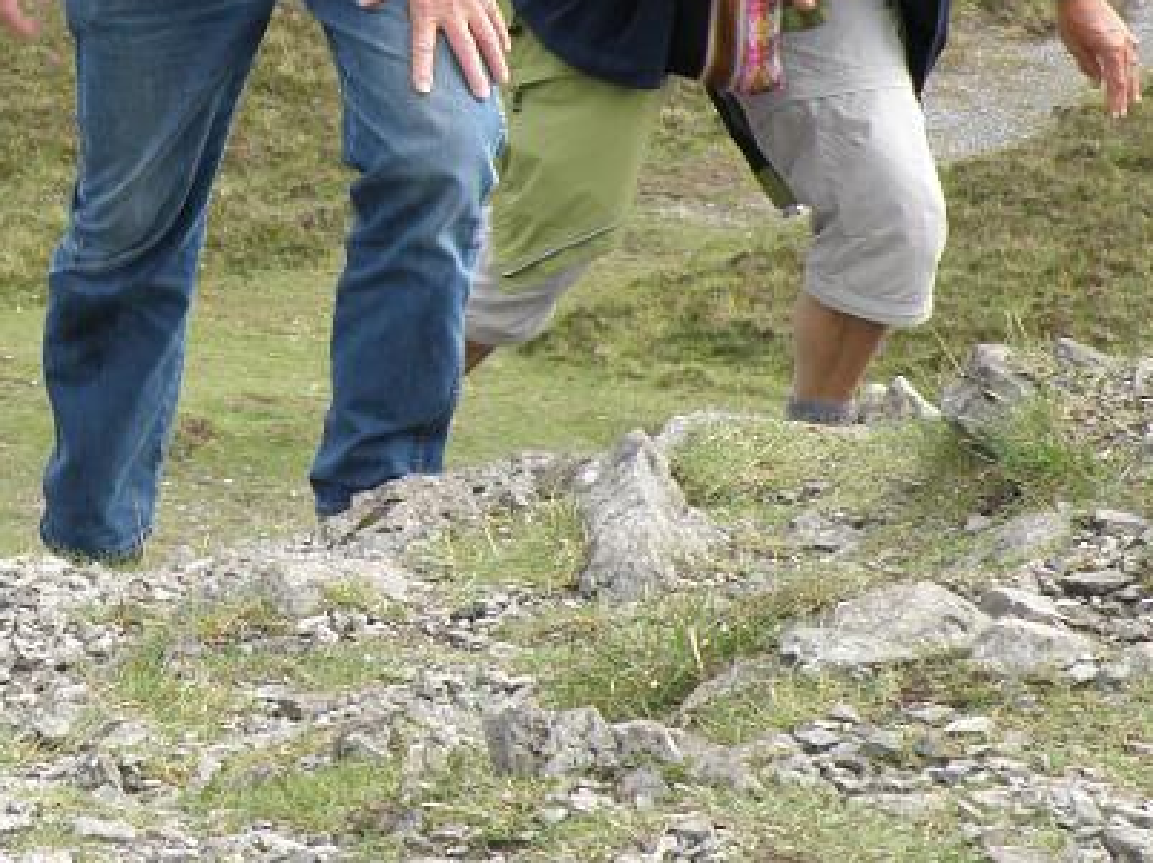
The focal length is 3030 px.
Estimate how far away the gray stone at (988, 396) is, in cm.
614.1
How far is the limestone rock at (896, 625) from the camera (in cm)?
487.9
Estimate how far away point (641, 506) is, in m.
6.008
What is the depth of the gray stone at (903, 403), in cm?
772.5
